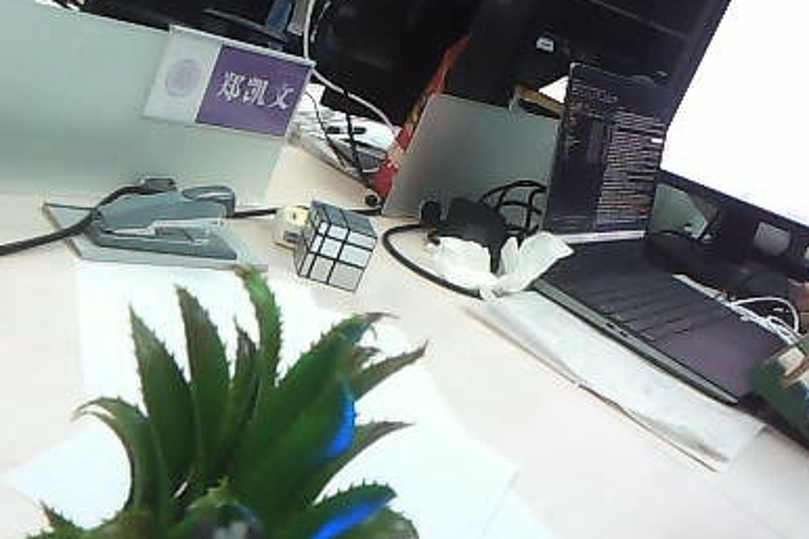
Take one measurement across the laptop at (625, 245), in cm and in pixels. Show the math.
Physical size ≈ 33.7 cm
Edge pixels: (564, 110), (688, 383)
Size in pixels = √((688 − 564)² + (383 − 110)²) = 300 px
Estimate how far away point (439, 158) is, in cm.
117.5
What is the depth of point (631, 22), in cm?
144.0
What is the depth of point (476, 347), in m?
0.86
